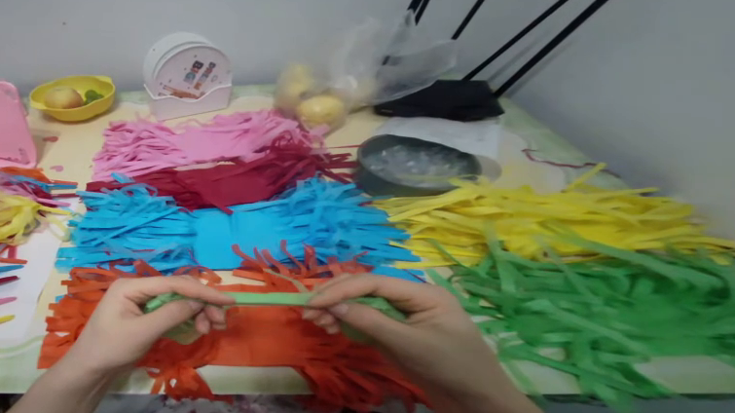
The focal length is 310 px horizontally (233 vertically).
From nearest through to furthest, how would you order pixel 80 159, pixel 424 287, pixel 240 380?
1. pixel 424 287
2. pixel 240 380
3. pixel 80 159

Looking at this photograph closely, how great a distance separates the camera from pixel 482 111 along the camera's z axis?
2.896ft

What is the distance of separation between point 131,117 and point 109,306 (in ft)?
2.037

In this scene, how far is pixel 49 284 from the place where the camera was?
265mm

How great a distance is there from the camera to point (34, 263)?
10.68 inches

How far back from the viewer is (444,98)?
0.857 metres

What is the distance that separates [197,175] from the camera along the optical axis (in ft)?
1.626

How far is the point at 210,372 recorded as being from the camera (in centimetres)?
29.9

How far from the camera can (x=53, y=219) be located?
1.070 ft

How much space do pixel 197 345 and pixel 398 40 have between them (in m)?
0.718

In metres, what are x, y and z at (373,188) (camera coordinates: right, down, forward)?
(0.009, -0.038, 0.591)

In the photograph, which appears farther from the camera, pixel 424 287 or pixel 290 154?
pixel 290 154

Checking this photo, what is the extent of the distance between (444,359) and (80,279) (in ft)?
1.172

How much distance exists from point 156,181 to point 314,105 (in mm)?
338

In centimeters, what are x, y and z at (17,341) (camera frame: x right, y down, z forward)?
(-35.1, 20.7, 20.4)

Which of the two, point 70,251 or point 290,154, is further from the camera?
point 290,154

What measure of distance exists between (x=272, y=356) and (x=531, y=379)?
0.888 ft

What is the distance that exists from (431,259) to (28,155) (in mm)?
682

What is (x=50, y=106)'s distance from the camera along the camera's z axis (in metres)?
0.450

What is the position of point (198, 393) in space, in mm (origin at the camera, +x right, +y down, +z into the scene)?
(-141, 255, 273)

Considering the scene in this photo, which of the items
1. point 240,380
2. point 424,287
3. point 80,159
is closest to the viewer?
point 424,287

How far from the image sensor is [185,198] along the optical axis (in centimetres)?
44.9
